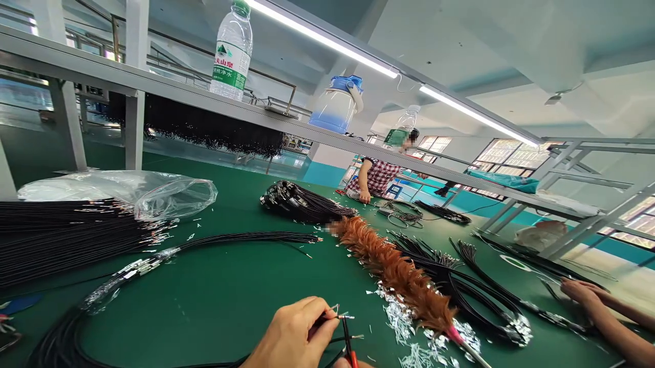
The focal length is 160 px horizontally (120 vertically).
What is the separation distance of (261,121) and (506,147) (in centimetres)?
1195.6

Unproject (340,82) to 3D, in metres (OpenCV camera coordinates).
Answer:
(0.045, -0.344, 0.412)

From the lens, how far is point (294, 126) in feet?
1.240

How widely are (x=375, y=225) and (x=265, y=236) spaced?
597 mm

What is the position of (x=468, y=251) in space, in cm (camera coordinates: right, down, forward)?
(77.2, 48.4, 85.2)

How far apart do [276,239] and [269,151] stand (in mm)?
1671

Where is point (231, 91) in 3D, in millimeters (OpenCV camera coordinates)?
(-206, -275, 361)

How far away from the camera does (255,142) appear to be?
1731 millimetres

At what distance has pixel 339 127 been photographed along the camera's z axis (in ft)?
1.521

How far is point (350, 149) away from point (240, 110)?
0.282m

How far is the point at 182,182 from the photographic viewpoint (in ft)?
1.662

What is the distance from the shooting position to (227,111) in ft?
1.109

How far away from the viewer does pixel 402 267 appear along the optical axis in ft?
1.540

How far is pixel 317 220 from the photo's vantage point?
694 millimetres

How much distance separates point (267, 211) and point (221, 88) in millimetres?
527

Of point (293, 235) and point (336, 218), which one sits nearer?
point (293, 235)

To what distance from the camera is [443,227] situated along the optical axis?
1.227 m

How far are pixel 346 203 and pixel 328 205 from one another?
245 mm

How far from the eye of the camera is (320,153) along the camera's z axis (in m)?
2.059
